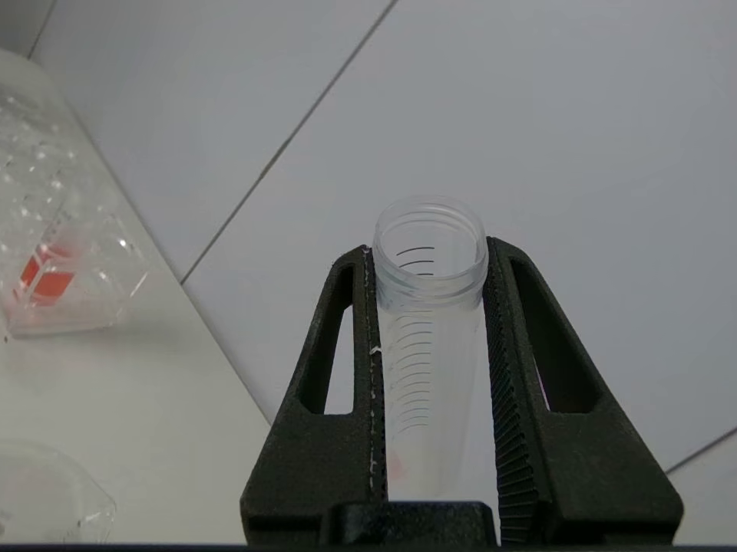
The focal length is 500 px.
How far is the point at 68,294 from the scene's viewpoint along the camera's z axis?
384 millimetres

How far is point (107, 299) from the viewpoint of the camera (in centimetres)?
42.1

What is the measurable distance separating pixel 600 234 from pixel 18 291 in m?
0.419

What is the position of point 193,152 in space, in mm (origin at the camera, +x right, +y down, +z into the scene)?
(-180, -127, 525)

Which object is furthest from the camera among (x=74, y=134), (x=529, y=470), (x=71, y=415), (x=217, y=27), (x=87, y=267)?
(x=74, y=134)

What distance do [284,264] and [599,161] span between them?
0.282 metres

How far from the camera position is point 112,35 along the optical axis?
0.578 m

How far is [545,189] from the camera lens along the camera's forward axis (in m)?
0.355

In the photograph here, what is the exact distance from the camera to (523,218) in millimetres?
364

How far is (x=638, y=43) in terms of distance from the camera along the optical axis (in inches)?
12.62

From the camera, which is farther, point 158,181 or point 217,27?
point 158,181

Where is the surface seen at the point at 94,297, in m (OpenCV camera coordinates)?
(-0.219, 0.017, 0.408)

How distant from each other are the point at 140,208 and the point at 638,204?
0.498 m

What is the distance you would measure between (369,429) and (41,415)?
0.331 m

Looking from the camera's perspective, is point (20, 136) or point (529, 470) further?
point (20, 136)

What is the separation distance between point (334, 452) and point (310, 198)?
376 millimetres

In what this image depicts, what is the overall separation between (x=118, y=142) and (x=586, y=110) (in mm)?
499

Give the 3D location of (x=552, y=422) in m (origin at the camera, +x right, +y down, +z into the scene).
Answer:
(0.038, 0.030, 0.100)

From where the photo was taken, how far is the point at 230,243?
1.656ft

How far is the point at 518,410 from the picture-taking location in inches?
4.18

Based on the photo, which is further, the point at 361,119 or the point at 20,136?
the point at 20,136

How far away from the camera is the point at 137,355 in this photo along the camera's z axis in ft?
1.416

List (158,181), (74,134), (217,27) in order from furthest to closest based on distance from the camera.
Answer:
(74,134) → (158,181) → (217,27)
